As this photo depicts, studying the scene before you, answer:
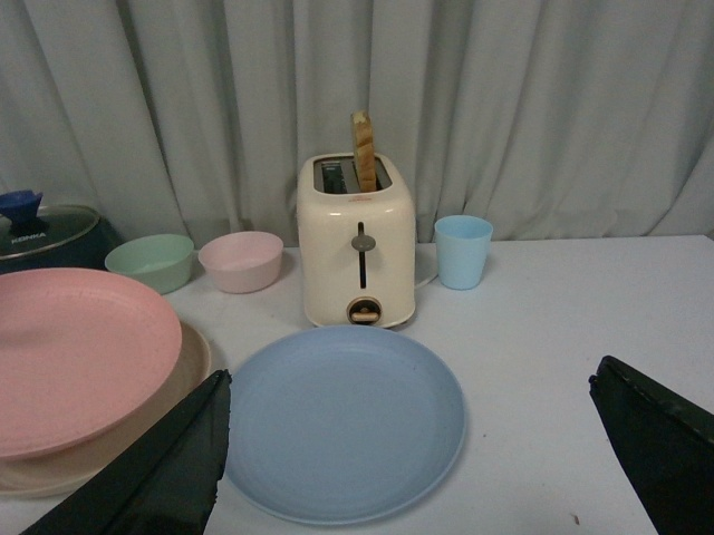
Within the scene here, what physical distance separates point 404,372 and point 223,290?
290 mm

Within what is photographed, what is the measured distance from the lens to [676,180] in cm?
67.1

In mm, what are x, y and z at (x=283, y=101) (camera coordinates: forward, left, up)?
(588, 97, 227)

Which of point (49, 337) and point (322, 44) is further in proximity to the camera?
point (322, 44)

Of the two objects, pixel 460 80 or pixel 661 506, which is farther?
pixel 460 80

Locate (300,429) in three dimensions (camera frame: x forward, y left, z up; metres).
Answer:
(0.409, 0.052, -0.145)

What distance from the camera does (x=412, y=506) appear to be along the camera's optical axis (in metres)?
0.35

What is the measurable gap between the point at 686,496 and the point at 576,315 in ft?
1.77

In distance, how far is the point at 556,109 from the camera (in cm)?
61.2

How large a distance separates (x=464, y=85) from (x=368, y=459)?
1.537 ft

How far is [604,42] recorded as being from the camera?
1.835 ft

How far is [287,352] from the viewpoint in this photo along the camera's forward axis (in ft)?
1.59

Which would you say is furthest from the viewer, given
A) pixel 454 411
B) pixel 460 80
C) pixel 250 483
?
pixel 460 80

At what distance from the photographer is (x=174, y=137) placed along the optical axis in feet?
1.99

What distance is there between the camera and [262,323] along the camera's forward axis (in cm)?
55.8

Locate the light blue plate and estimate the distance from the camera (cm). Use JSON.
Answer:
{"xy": [343, 417], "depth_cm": 42.2}

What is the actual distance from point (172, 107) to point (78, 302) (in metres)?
0.28

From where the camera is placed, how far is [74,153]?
614mm
